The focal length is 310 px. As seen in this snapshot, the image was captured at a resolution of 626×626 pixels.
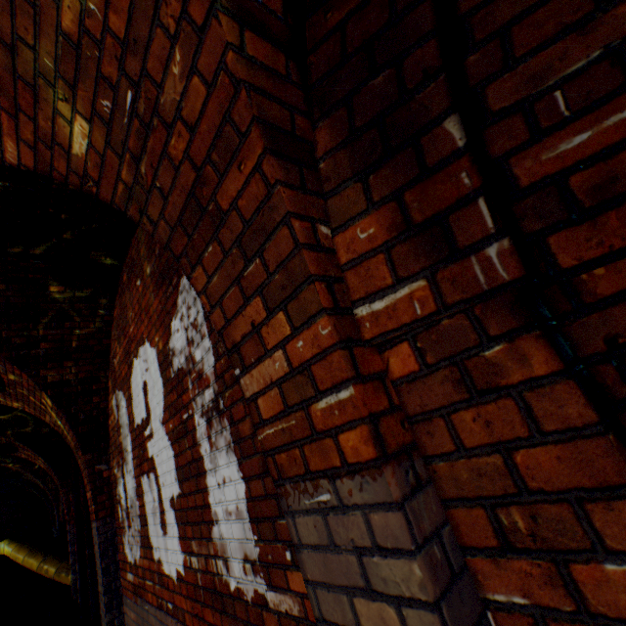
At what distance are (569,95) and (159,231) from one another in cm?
137

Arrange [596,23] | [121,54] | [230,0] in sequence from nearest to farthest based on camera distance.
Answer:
[596,23], [230,0], [121,54]

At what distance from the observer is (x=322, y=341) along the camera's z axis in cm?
81

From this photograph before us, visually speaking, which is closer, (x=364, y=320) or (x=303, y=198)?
(x=364, y=320)

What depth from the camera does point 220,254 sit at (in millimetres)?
1104

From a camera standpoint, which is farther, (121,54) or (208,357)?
(208,357)

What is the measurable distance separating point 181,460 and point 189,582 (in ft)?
2.69

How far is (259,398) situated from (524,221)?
0.88 metres

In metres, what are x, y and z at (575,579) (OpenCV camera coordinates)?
(0.45, 0.46, 0.54)

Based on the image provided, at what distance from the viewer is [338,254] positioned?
0.89 metres

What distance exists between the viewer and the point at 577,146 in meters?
0.62

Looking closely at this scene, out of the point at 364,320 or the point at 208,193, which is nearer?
the point at 364,320

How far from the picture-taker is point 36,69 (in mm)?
1245

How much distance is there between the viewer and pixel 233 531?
168 cm

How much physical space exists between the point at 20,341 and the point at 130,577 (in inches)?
117

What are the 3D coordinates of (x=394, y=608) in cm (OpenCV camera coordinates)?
(18, 65, 69)

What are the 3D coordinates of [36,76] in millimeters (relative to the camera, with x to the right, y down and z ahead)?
(-1116, -954, 1264)

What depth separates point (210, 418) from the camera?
1.88 m

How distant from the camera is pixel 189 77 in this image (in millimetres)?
955

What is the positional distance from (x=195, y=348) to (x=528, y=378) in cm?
188

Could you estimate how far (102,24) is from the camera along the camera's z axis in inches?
40.7

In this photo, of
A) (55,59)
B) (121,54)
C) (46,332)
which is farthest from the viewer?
(46,332)

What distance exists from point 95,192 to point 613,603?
208 cm
